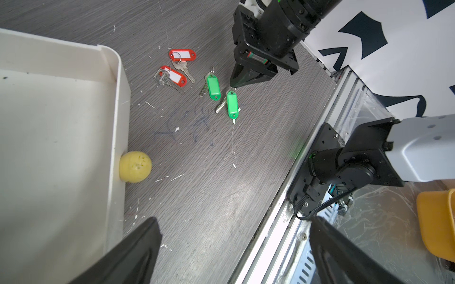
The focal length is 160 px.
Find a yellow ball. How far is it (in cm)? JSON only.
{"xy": [135, 165], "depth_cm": 14.6}
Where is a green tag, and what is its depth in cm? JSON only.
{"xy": [231, 96], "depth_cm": 30.6}
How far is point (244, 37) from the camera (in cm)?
18.4
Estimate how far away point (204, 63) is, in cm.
31.4
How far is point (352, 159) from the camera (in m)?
0.236
